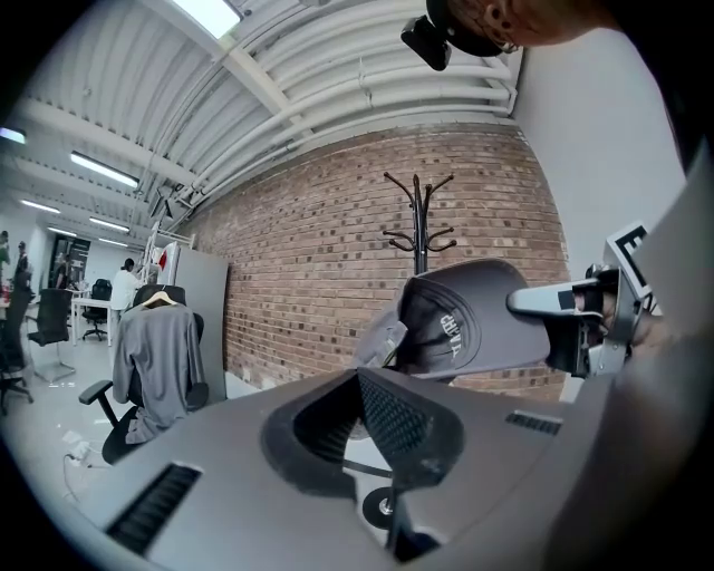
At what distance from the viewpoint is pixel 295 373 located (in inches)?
43.76

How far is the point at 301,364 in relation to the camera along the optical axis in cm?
110.0

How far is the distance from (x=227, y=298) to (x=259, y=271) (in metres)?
0.585

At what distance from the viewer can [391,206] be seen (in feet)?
3.348

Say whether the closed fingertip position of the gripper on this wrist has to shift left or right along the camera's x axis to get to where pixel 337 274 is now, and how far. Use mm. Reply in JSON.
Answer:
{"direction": "left", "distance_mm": 139}

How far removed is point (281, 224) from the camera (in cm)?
133.2

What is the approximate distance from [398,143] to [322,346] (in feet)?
5.282

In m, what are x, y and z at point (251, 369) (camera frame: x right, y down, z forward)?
(-0.952, 0.762, 1.274)

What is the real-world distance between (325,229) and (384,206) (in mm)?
442

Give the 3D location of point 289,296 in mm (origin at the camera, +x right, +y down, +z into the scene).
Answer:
(-508, 82, 1203)

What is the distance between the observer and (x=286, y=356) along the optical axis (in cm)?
115.5

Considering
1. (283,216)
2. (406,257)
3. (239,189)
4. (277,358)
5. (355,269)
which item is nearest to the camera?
(406,257)

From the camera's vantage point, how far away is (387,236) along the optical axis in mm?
1004

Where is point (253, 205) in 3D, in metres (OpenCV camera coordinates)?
(-1.111, -0.852, 1.539)

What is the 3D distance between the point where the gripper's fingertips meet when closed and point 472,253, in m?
0.982

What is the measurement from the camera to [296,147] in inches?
54.77

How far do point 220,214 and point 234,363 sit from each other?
1.923 metres

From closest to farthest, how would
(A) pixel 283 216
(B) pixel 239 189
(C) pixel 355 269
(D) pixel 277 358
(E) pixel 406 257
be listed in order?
(E) pixel 406 257 < (C) pixel 355 269 < (D) pixel 277 358 < (A) pixel 283 216 < (B) pixel 239 189

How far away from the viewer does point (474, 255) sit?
2.692ft

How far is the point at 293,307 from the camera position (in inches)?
46.29

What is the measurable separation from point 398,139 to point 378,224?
2.594ft

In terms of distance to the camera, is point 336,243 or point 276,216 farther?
point 276,216

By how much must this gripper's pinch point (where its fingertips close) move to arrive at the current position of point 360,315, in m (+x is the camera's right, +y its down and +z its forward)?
(0.012, 0.127, 0.891)

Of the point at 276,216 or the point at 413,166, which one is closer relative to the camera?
the point at 413,166

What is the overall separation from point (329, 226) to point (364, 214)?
0.262m

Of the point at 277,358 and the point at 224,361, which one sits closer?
the point at 277,358

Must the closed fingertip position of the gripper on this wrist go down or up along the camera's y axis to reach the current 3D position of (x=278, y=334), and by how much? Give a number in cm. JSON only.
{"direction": "down", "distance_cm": 32.5}
